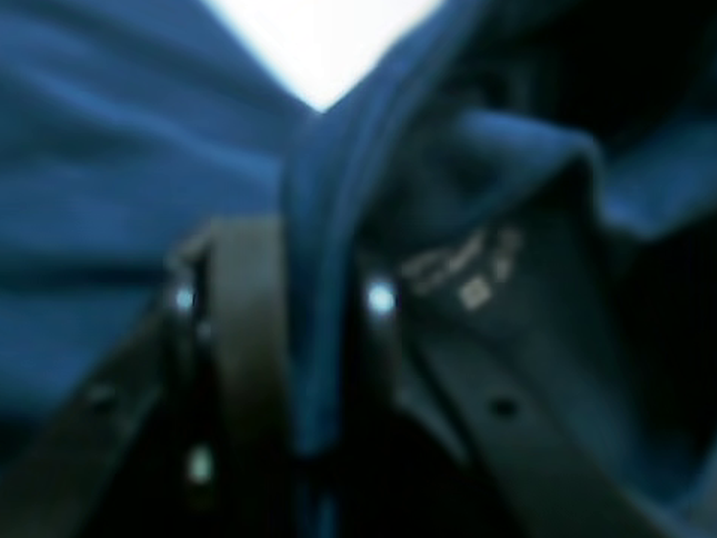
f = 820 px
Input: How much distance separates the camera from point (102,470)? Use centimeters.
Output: 7.1
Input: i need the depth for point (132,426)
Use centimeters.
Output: 7.8
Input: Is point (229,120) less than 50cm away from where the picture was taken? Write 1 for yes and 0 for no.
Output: 1
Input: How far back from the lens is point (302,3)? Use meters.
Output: 0.267
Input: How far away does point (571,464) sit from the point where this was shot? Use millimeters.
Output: 72
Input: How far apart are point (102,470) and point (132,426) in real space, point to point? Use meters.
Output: 0.007
